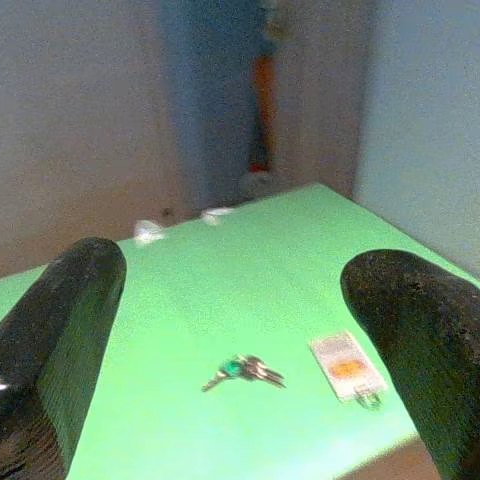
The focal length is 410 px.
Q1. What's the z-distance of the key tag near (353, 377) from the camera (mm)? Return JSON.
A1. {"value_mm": 393}

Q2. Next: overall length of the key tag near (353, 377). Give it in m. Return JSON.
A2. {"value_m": 0.085}

